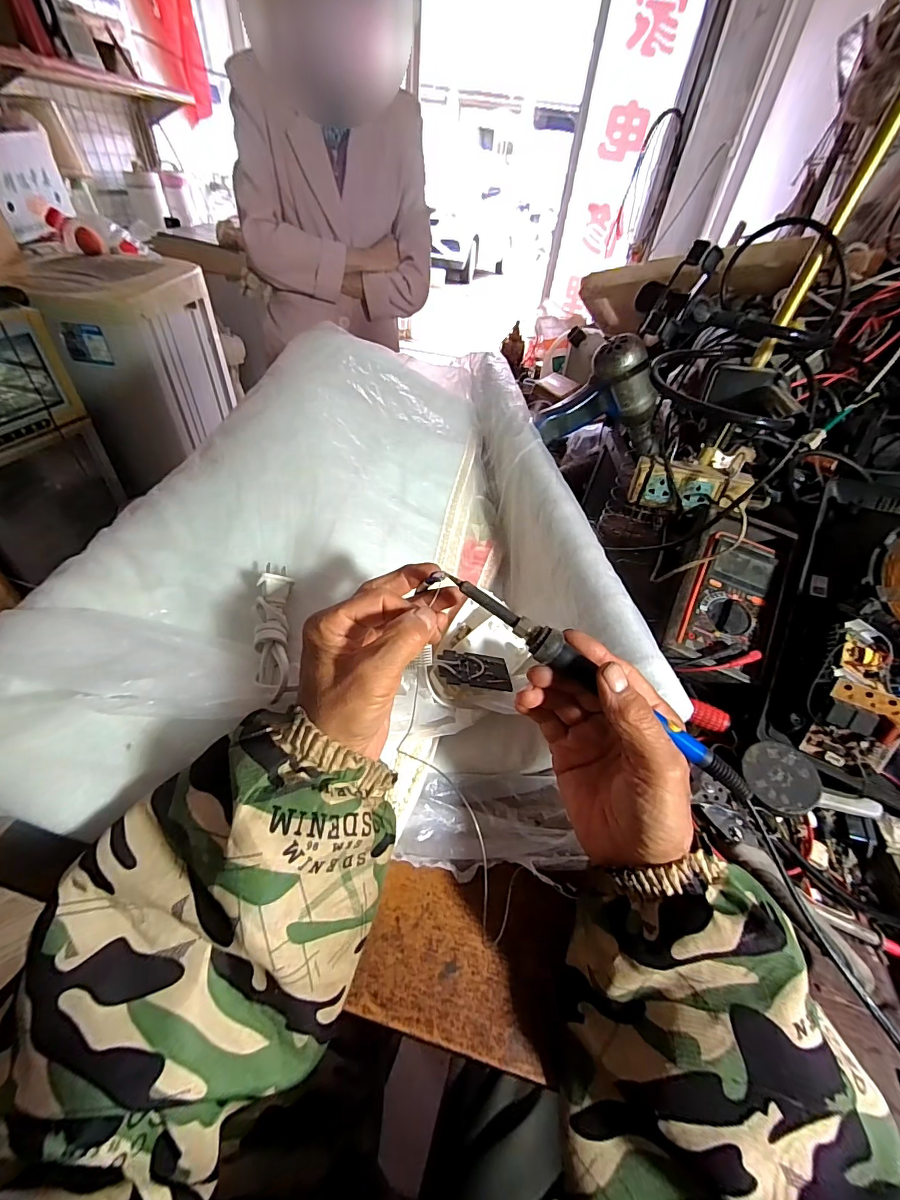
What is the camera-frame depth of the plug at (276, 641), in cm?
33.3
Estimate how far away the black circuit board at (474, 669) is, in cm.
38.1
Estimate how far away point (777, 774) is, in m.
0.373
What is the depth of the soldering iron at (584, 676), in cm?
27.2
